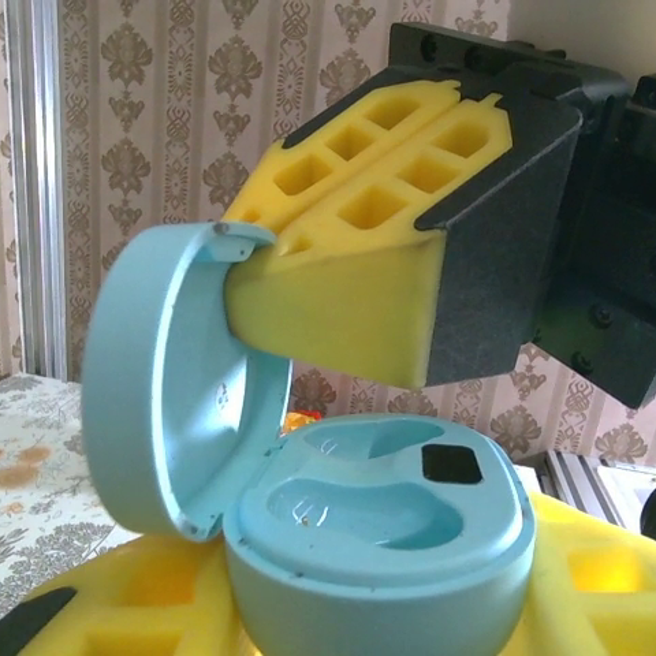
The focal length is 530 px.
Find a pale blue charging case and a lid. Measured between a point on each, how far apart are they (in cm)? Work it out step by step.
Pale blue charging case: at (377, 532), depth ≈ 7.4 cm
Lid: at (183, 403), depth ≈ 8.1 cm
Difference in the image plane ≈ 3.4 cm
Depth difference = 8.1 - 7.4 = 0.7 cm
Distance = √(difference in the image plane² + depth difference²) = √(3.4² + 0.7²) = 3.5 cm
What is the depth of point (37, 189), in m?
0.691
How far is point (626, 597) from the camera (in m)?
0.067
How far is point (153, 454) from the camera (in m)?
0.062
